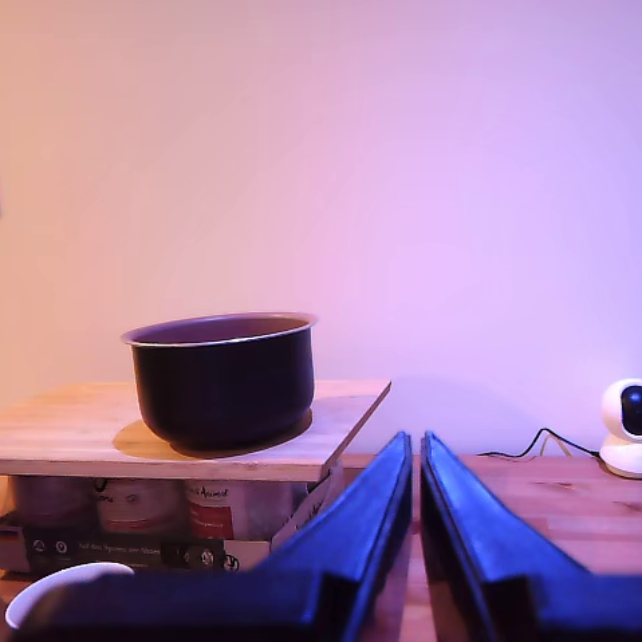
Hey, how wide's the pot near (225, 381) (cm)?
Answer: Measured across, the pot near (225, 381) comes to 16.0 cm.
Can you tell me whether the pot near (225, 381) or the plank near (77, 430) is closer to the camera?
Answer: In this photo, of the pot near (225, 381) and the plank near (77, 430), the one closer to the camera is the pot.
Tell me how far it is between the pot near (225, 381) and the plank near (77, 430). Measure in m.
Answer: A straight line from the pot near (225, 381) to the plank near (77, 430) would be 0.239 m long.
